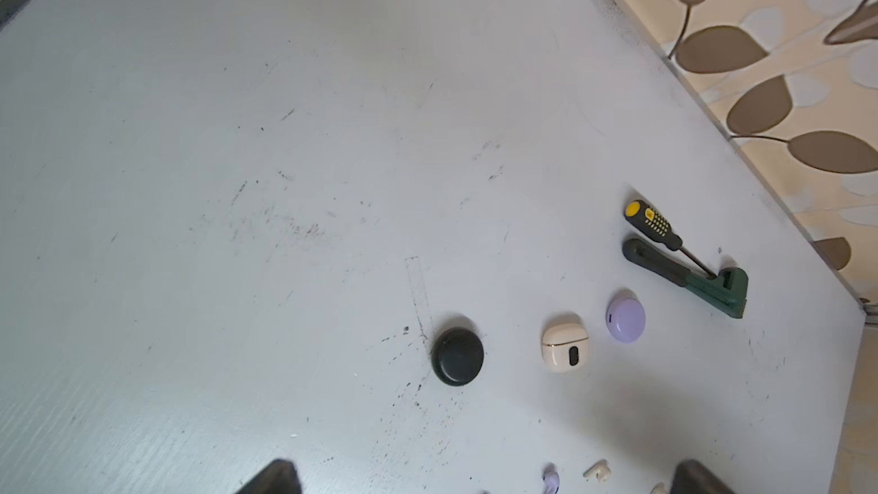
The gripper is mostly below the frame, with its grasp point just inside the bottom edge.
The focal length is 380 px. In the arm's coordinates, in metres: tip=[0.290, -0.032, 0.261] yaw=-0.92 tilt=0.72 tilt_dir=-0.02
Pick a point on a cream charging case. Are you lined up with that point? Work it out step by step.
Cream charging case: pixel (564, 346)
Where the gripper would land, going straight down: (336, 357)
Gap right in the image ≈ 0.212 m
Gap up in the image ≈ -0.001 m
Image right, in the arm's axes = (cos(yaw), sin(yaw)) = (cos(-0.92), sin(-0.92)) = (0.606, -0.796)
Image up, in the arm's axes = (-sin(yaw), cos(yaw)) = (0.796, 0.606)
Move = gap right * image right + gap up * image up = 0.212 * (0.606, -0.796) + (-0.001) * (0.796, 0.606) = (0.128, -0.169) m
New position = tip + move = (0.290, -0.032) + (0.128, -0.169) = (0.418, -0.201) m
Distance to move = sqrt(0.128^2 + (-0.169)^2) = 0.212 m
Lined up (within 0.02 m)? 0.212 >= 0.02, so no
